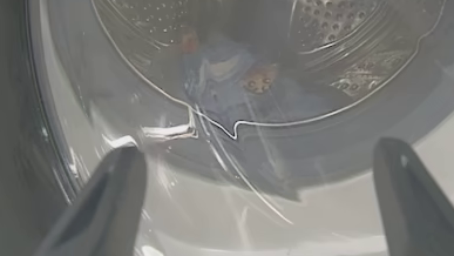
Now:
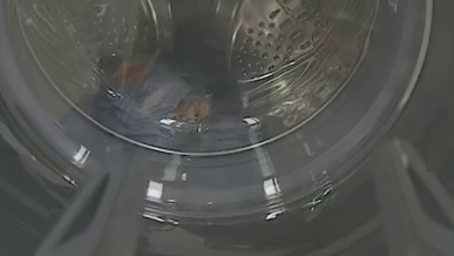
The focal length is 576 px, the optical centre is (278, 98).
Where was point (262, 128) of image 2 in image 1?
[329, 98]
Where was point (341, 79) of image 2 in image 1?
[413, 50]
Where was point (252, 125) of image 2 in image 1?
[320, 94]
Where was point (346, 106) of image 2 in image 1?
[417, 77]
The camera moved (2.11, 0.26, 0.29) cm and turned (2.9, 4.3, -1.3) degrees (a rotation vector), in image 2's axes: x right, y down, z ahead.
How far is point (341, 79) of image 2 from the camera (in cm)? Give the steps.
Match in image 1: (413, 50)
Lens distortion: small
Without the rotation = (413, 50) rotated by (-2.9, -4.3, 1.3) degrees = (368, 82)
Parallax in x = 368 - 341 = 27 px
Pixels from centre = 368 - 278 = 90 px
Depth = (focal length · move right - pixels from centre · move ahead) / parallax = (576 · 2.11 - 90 · 0.29) / 27 = (1215.36 - 26.1) / 27 = 1189.26 / 27 = 44.0 cm
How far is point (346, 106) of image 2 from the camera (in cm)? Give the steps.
Match in image 1: (417, 77)
Lens distortion: small
Without the rotation = (417, 77) rotated by (-2.9, -4.3, 1.3) degrees = (372, 109)
Parallax in x = 372 - 346 = 26 px
Pixels from centre = 372 - 278 = 94 px
Depth = (focal length · move right - pixels from centre · move ahead) / parallax = (576 · 2.11 - 94 · 0.29) / 26 = (1215.36 - 27.26) / 26 = 1188.1 / 26 = 45.7 cm
